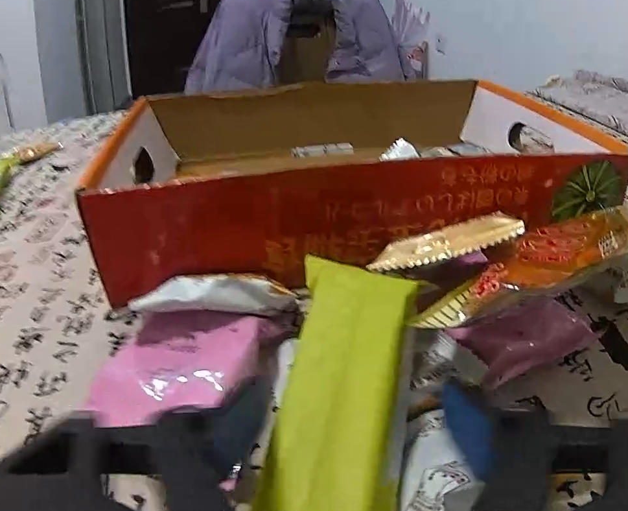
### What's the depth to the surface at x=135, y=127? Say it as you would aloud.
thirty-four centimetres

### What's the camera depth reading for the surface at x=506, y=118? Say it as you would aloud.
forty centimetres

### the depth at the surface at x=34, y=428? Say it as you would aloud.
seventeen centimetres

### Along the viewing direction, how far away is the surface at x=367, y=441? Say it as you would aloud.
thirteen centimetres

